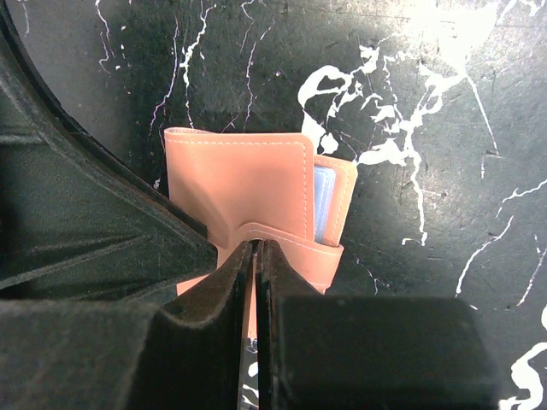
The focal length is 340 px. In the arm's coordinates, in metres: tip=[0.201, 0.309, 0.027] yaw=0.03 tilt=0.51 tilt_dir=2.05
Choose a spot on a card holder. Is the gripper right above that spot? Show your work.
Card holder: pixel (245, 184)
Spot straight below the gripper: (255, 246)
Gap right in the picture: about -0.004 m
Gap up in the picture: about 0.027 m
Picture right, in the arm's axes = (cos(yaw), sin(yaw)) = (cos(0.03), sin(0.03)) = (1.000, 0.030)
Picture up, in the arm's axes = (-sin(yaw), cos(yaw)) = (-0.030, 1.000)
Move = gap right * picture right + gap up * picture up = -0.004 * (1.000, 0.030) + 0.027 * (-0.030, 1.000) = (-0.005, 0.027) m
Target = tip + move = (0.201, 0.309) + (-0.005, 0.027) = (0.196, 0.336) m
Length of the move = sqrt((-0.005)^2 + 0.027^2) = 0.027 m
Lined up (within 0.02 m)? 0.027 >= 0.02, so no
